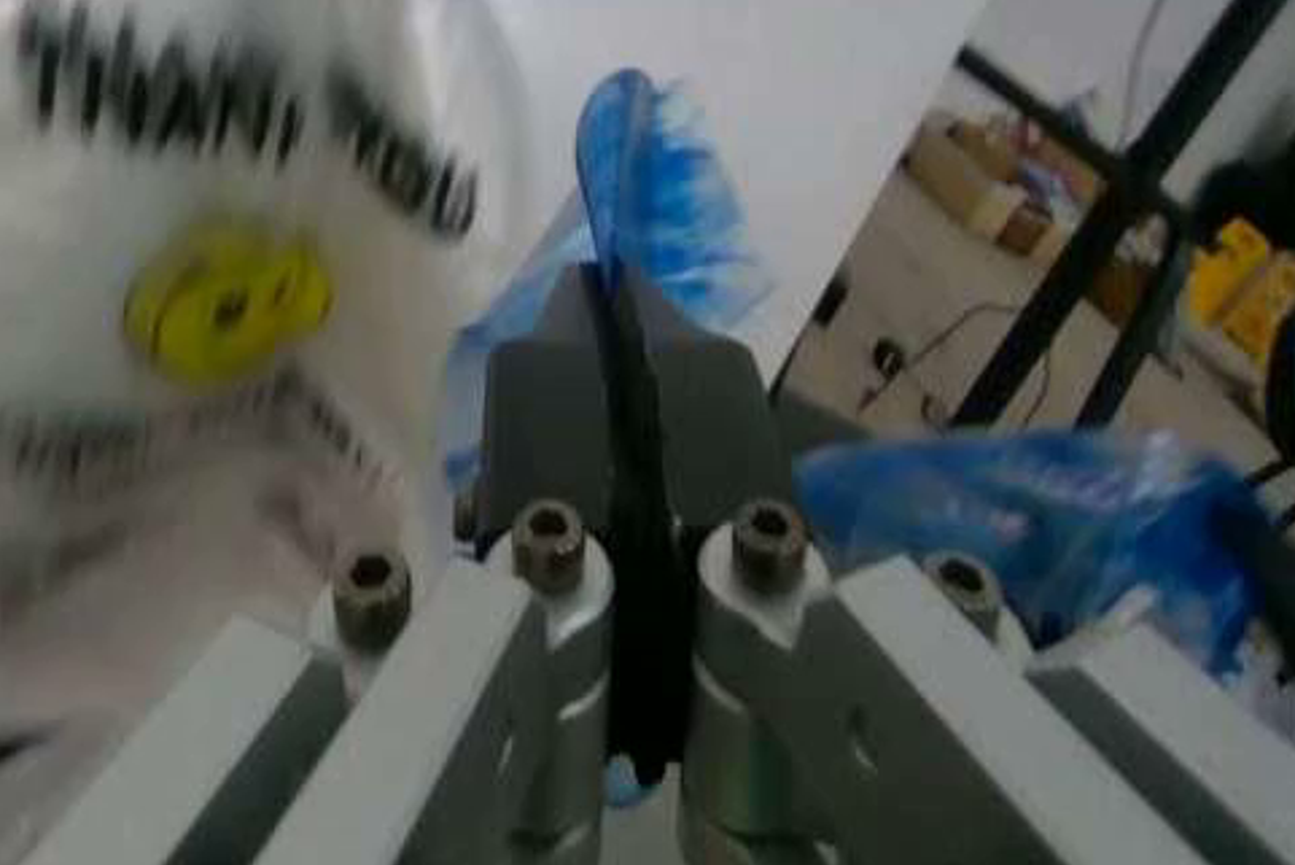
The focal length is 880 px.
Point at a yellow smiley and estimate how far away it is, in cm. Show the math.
Location: (230, 295)
Opposite edges: (183, 233), (262, 359)
Size in the image = √((262 − 183)² + (359 − 233)²) = 149 px
Physical size ≈ 6.9 cm
Depth = focal length × physical size / size in the image = 880 × 6.9 / 149 = 40.8 cm
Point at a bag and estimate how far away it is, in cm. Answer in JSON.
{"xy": [195, 176], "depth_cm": 38.1}
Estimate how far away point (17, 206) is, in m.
0.35
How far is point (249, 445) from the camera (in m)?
0.47
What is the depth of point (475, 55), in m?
0.43
